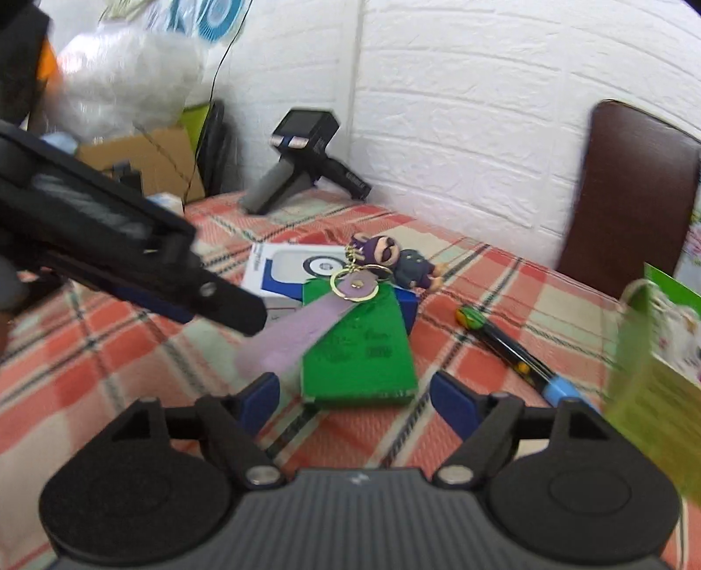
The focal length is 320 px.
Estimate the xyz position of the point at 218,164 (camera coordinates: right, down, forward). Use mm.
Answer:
(-314, -305, 638)

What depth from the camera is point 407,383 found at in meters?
0.16

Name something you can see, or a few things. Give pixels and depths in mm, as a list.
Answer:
- keychain (394, 259): 212 mm
- green card (364, 351): 174 mm

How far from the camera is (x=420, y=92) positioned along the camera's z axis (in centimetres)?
41.2

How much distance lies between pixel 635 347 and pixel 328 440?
0.20 m

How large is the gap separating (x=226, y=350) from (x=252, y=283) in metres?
0.05

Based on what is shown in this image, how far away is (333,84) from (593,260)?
1.635 feet

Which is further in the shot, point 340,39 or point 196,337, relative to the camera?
point 340,39

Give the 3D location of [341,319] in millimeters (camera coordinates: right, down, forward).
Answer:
(-10, 11, 185)

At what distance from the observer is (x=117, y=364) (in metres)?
0.17

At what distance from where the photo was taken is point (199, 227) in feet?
1.20

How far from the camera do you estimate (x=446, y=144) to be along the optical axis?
42.6cm

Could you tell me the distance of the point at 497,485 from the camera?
5.0 centimetres

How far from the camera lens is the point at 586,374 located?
20.0 cm

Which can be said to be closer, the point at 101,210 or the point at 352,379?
the point at 101,210

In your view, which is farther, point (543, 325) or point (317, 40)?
point (317, 40)

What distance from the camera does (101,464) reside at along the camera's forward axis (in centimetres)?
4.6

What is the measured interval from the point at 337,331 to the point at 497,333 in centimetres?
11.7
